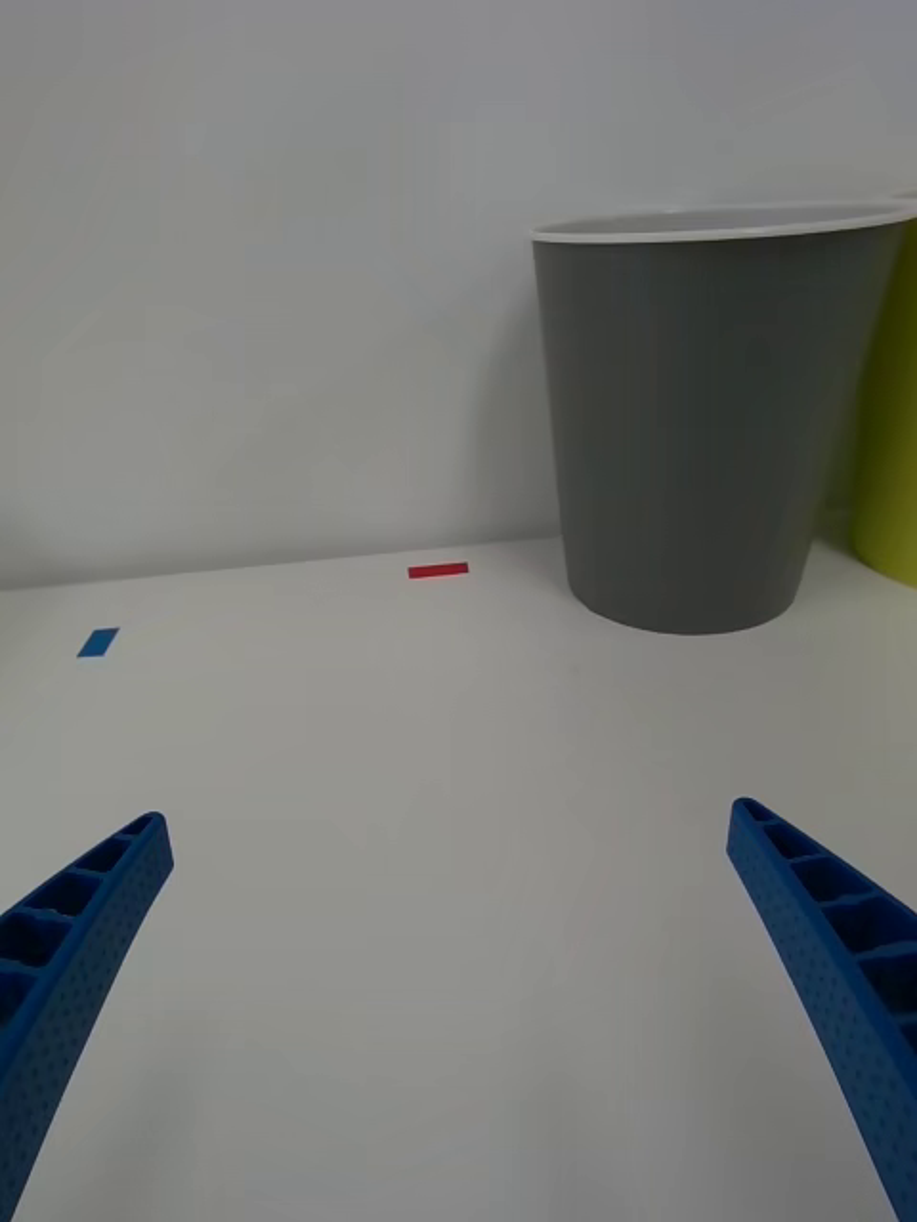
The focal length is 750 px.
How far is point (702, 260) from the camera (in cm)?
34.4
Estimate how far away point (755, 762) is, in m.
0.367
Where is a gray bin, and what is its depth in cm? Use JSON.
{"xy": [686, 419], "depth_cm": 39.3}
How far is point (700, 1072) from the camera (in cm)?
24.2
